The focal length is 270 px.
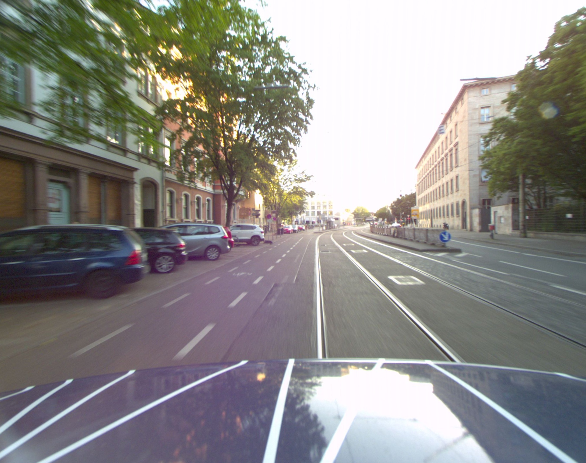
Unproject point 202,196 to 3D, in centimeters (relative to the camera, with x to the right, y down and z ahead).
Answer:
(-835, -323, 2454)

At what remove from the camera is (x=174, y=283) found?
794 cm

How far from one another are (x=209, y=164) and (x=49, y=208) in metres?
9.55

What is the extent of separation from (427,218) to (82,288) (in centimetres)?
8206

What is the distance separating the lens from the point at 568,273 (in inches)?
335

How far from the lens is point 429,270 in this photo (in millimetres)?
8946

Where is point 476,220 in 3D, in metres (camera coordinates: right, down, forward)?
(24.32, -1.45, 35.39)

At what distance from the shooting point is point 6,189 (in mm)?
9345

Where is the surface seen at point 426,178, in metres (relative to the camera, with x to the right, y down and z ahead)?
(36.38, -14.55, 72.61)

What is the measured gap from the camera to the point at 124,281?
579cm

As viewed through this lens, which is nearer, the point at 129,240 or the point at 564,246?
the point at 129,240

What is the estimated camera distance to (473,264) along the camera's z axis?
10.2 metres

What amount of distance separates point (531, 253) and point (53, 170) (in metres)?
23.6

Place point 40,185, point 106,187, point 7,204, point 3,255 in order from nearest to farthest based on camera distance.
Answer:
point 3,255, point 7,204, point 40,185, point 106,187

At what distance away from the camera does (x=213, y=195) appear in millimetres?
26935

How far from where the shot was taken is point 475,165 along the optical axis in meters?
36.1

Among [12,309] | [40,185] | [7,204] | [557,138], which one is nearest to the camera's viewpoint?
[12,309]

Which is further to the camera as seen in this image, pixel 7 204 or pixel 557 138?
pixel 557 138

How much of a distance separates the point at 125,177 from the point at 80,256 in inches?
426

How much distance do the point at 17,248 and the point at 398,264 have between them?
10.8 metres

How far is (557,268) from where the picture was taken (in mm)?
9689

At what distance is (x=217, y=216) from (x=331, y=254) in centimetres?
1672

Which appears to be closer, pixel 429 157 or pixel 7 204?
pixel 7 204
